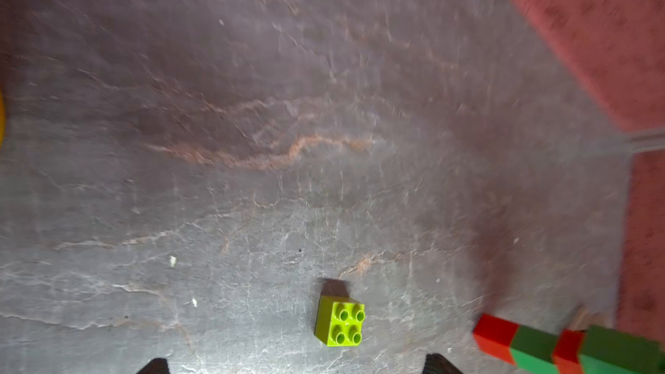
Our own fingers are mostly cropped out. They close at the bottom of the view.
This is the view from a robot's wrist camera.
Test item: indicate whether the green block at pixel (342, 314) is located left or right of the gripper. Format: JSON
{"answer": "right"}

Compute the distance along the gripper's forward axis from the finger tips to the brick at pixel (493, 332). Report lengths in centimeters. Format: JSON
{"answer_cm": 15.2}

Side offset from my fingertips to the brick at pixel (493, 332) (centimeters)? Format: JSON Use signs: + is left.
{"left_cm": -22.9}

